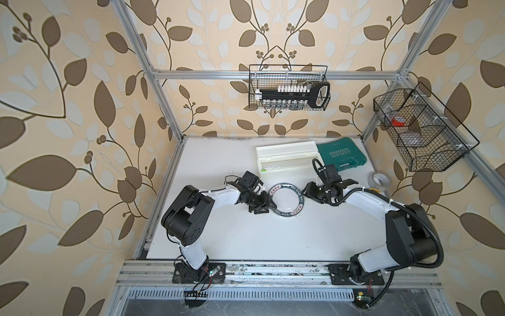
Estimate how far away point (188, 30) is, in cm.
81.0
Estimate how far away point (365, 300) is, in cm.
72.1
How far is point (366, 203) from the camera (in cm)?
55.6
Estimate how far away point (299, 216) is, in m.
0.903
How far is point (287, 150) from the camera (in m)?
1.062
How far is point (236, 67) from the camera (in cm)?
92.7
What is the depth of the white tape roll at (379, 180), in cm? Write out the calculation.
Endpoints: (368, 178), (390, 183)
Actual span ≈ 11.4 cm
Span in pixels = √((390 − 368)² + (183 − 178)²) = 23 px
Focal length ≈ 190 px
Depth = focal length × actual span / span in pixels = 190 × 11.4 / 23 = 94.2 cm
